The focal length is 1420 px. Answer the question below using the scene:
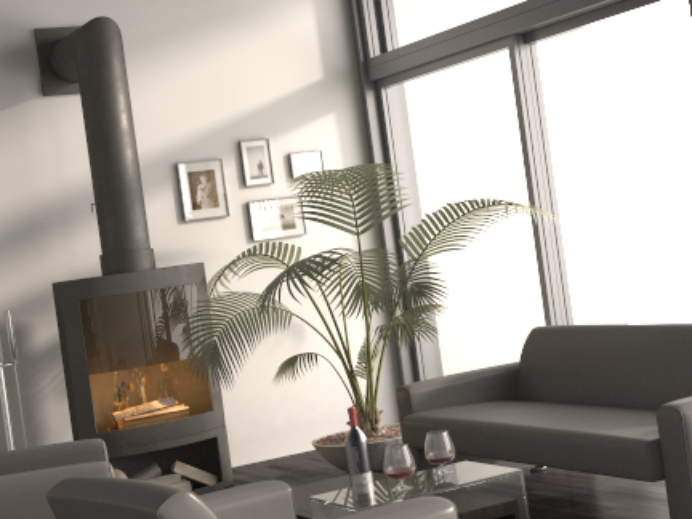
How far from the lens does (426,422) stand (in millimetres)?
6409

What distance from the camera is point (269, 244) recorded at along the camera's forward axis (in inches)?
341

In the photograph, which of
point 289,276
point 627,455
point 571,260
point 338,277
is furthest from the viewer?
point 571,260

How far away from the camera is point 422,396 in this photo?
667 cm

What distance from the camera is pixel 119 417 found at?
300 inches

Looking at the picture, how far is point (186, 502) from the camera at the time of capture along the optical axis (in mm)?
3528

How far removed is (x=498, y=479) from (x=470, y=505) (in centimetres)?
20

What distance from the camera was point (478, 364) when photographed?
30.5 feet

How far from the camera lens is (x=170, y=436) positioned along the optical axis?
757 centimetres

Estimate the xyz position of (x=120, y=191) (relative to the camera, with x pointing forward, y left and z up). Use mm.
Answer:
(7582, 1197, 363)

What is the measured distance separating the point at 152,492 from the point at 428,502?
754mm

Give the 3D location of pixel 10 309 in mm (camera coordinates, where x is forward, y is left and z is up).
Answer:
(7586, 1781, -267)

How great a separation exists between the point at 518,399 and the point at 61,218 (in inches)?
114

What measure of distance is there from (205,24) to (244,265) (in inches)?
65.6

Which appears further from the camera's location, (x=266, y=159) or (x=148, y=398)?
(x=266, y=159)

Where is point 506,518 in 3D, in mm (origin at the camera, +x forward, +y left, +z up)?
(5179, -588, -943)

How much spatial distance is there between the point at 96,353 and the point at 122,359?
0.14 meters

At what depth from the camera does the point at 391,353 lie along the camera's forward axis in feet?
29.5

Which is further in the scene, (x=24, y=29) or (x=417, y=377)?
(x=417, y=377)

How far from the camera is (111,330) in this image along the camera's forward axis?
24.5 feet

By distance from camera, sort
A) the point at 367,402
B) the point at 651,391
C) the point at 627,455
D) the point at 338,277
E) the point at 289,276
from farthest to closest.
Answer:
1. the point at 338,277
2. the point at 367,402
3. the point at 289,276
4. the point at 651,391
5. the point at 627,455

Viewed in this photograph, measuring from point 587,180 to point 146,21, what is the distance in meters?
3.27

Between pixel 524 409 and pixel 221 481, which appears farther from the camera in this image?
pixel 221 481
